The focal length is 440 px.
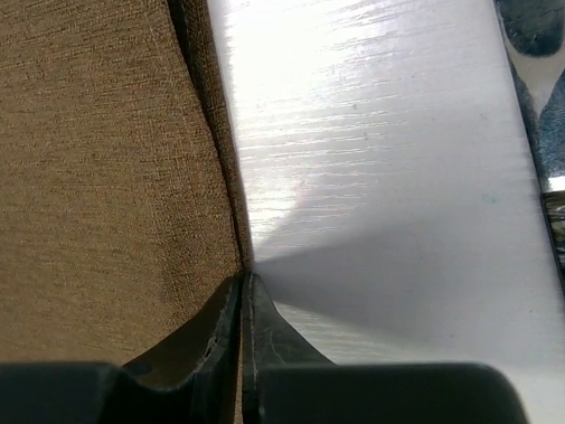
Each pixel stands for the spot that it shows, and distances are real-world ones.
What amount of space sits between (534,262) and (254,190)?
7.6cm

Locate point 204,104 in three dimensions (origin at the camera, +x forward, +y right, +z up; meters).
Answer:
(0.126, -0.022, 0.030)

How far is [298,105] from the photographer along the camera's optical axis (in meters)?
0.12

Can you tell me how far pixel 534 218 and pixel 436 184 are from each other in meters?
0.02

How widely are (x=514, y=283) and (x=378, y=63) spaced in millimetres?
64

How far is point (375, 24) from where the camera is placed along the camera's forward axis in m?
0.10

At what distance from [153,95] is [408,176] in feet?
0.25

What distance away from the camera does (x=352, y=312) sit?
13.7 cm

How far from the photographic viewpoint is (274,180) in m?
0.13

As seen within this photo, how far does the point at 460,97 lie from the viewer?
0.10 meters

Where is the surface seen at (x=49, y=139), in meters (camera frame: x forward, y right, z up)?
(0.155, -0.084, 0.026)

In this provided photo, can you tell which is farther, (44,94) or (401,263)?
(44,94)

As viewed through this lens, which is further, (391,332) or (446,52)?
(391,332)

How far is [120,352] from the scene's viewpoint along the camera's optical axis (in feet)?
0.61

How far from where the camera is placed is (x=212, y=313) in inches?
4.12

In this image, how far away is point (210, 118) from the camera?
127mm

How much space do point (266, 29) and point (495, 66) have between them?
54 millimetres

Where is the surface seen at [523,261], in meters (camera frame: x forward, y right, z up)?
(0.110, 0.058, -0.012)

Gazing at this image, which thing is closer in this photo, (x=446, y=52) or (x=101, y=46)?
(x=446, y=52)

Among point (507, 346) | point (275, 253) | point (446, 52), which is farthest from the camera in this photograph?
point (275, 253)

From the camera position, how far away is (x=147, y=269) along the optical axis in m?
0.16

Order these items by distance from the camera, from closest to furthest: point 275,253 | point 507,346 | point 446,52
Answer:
point 446,52, point 507,346, point 275,253
